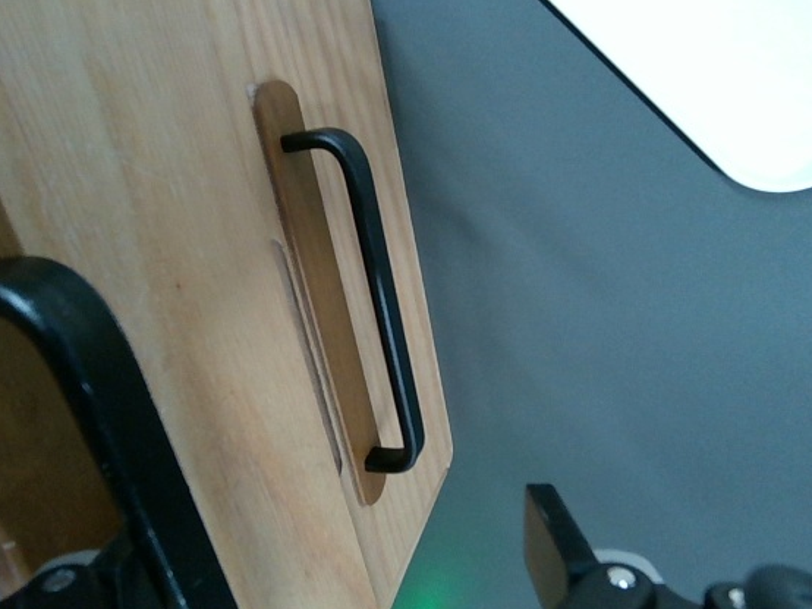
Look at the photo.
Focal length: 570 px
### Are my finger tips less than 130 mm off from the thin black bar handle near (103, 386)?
yes

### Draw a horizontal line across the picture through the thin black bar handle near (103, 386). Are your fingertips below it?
yes

